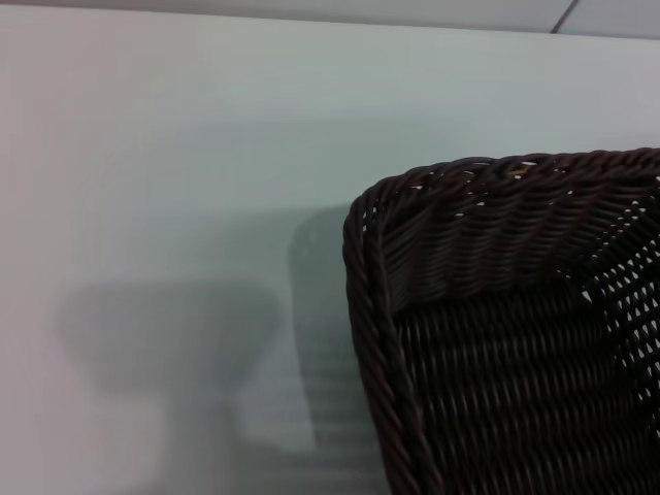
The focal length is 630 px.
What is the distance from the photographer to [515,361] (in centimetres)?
37.3

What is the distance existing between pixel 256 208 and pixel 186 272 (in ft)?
0.202

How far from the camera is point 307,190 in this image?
0.410 meters

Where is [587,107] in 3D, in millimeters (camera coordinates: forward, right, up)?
(496, 207, 112)

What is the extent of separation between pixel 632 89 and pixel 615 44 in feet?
0.151

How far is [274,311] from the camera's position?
0.367 meters

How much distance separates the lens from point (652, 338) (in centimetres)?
38.1

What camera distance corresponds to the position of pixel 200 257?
372 millimetres

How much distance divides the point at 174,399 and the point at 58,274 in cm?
9.6

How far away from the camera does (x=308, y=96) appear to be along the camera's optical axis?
1.456 feet

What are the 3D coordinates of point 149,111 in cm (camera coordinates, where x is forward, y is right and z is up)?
(41.0, -11.3, 9.0)

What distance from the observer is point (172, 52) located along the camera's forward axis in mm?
436

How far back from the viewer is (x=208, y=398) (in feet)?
1.104

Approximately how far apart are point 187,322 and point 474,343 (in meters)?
0.168

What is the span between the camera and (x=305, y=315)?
14.57 inches

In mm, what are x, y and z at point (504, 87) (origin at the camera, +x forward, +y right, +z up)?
(486, 140, 126)

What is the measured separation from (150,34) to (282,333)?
0.232 m
